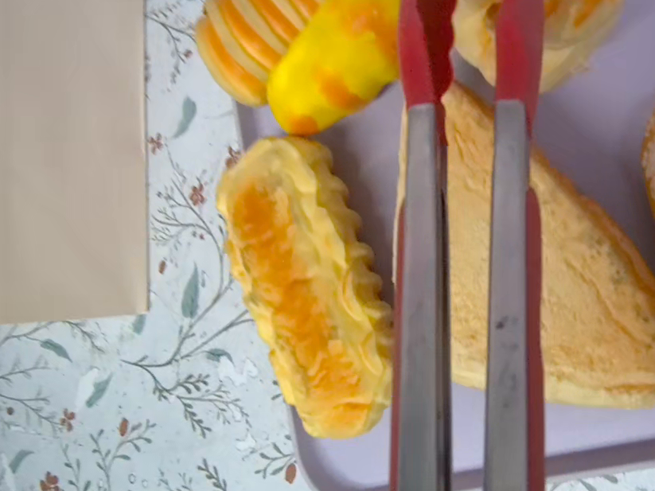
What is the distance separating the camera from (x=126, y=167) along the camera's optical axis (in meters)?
0.379

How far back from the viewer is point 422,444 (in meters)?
0.088

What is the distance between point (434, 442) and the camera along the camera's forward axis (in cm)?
8.8

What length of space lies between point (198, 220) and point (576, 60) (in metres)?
0.242

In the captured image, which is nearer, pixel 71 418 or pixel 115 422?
pixel 115 422

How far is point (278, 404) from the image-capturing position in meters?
0.318

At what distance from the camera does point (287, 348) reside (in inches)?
10.06

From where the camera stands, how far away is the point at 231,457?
0.336 meters

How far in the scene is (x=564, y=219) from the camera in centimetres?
18.7

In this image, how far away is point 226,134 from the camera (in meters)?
0.353

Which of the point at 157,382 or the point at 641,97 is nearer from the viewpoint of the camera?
the point at 641,97

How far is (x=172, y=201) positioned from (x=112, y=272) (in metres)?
0.052

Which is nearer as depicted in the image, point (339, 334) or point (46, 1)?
point (339, 334)

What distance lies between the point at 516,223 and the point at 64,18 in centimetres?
34.5

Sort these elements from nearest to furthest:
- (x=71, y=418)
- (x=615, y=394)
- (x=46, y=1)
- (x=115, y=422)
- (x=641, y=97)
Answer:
1. (x=615, y=394)
2. (x=641, y=97)
3. (x=46, y=1)
4. (x=115, y=422)
5. (x=71, y=418)

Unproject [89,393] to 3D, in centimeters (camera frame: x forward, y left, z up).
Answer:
(41.1, 15.0, -9.3)

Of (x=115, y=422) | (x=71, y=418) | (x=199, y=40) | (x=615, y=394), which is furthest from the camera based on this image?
(x=71, y=418)

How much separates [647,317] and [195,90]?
0.983 feet

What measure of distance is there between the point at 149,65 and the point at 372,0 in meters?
0.211

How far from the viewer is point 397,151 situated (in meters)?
0.279

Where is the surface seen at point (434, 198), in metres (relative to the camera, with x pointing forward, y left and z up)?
(0.101, -0.021, 0.008)

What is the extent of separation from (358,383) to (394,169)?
10.5cm

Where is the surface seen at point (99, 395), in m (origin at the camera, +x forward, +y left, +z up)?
(0.405, 0.142, -0.093)
